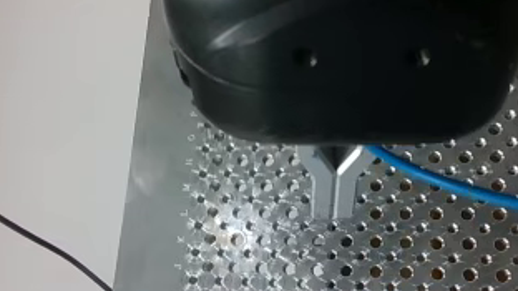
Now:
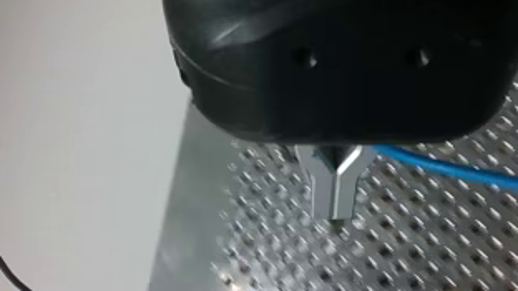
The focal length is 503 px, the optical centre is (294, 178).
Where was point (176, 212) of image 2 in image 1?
[142, 161]
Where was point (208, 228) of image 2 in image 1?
[174, 174]
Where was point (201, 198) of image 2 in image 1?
[165, 146]
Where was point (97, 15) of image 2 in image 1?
out of view
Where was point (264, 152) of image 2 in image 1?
hidden
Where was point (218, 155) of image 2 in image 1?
[178, 102]
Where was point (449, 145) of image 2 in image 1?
hidden
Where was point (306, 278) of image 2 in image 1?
[272, 214]
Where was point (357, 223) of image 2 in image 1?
hidden
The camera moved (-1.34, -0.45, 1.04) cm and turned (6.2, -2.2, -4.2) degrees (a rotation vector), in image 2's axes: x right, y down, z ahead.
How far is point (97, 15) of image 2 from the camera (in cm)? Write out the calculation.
Same point in image 1: out of view, so can't triangulate
Depth ≈ 51.7 cm
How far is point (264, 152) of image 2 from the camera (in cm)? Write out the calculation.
Same point in image 1: hidden, so can't triangulate
Depth ≈ 39.8 cm
